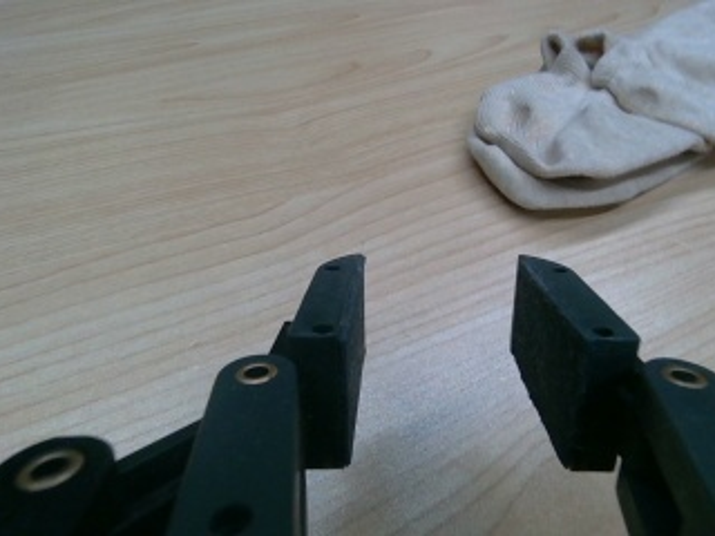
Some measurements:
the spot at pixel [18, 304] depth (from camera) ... 0.158 m
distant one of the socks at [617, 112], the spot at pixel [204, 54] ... the spot at pixel [204, 54]
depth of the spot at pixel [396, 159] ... 0.201 m
